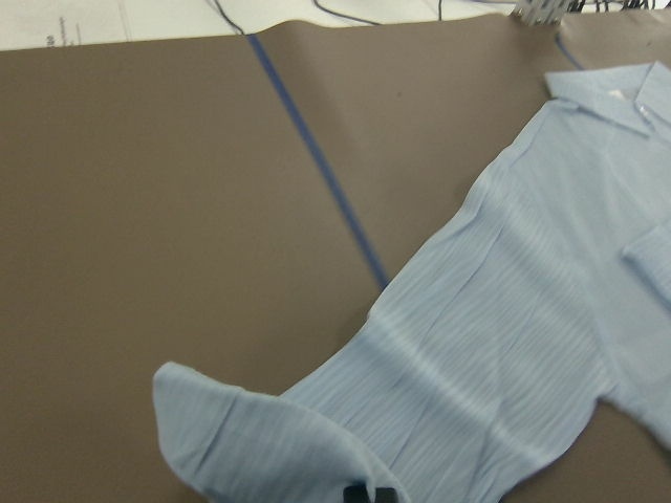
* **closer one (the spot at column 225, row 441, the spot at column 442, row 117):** The spot at column 225, row 441.
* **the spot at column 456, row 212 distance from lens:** 42 cm.
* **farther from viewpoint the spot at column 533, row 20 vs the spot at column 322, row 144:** The spot at column 533, row 20.
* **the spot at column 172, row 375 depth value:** 21 cm.
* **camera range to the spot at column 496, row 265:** 40 cm.
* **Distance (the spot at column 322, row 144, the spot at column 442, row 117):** 14 cm.
